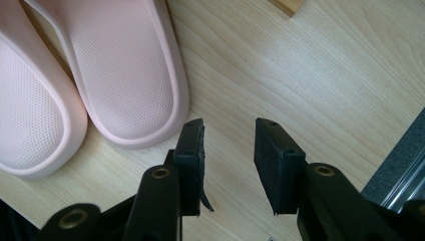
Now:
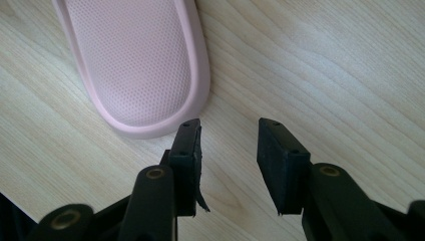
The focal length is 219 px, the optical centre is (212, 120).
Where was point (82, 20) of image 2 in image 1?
[85, 55]
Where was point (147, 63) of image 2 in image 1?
[139, 89]
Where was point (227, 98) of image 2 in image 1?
[203, 115]
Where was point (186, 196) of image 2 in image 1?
on the gripper
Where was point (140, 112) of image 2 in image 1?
[133, 128]
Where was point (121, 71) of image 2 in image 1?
[117, 95]
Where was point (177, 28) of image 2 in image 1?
[162, 62]
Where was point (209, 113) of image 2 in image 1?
hidden
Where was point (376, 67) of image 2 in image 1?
[318, 90]
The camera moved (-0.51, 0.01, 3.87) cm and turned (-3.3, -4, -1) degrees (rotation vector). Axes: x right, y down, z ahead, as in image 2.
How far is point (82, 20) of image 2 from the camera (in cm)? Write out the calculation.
Same point in image 1: (85, 55)
Lens distortion: small
With the camera's turn undone = (85, 55) rotated by (3.3, 4, 1) degrees = (104, 42)
Parallax in x = 104 - 82 = 22 px
Pixels from centre = 104 - 212 = -108 px
Depth = (focal length * move right - pixels from centre * move ahead) / parallax = (219 * (-0.51) - (-108) * 3.87) / 22 = (-111.69 - (-417.96)) / 22 = 306.27 / 22 = 13.9 cm
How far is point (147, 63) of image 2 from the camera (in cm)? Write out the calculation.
Same point in image 1: (139, 89)
Lens distortion: small
With the camera's turn undone = (139, 89) rotated by (3.3, 4, 1) degrees = (156, 76)
Parallax in y = 76 - 63 = 13 px
Pixels from centre = 76 - 120 = -44 px
Depth = (focal length * move down - pixels from centre * move ahead) / parallax = (219 * 0.01 - (-44) * 3.87) / 13 = (2.19 - (-170.28)) / 13 = 172.47 / 13 = 13.3 cm
